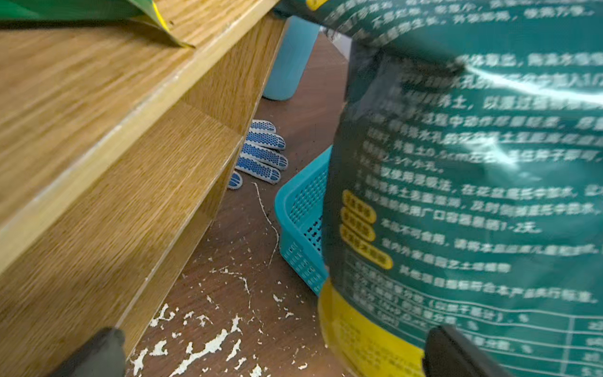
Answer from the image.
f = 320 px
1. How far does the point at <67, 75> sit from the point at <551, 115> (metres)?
Roughly 0.153 m in a straight line.
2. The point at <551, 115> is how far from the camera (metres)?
0.122 m from the camera.
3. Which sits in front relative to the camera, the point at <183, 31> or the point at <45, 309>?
The point at <183, 31> is closer to the camera.
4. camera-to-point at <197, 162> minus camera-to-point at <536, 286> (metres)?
Around 0.103 m deeper.
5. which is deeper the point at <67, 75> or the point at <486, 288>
It would be the point at <486, 288>.
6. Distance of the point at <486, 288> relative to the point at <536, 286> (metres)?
Roughly 0.019 m in a straight line.
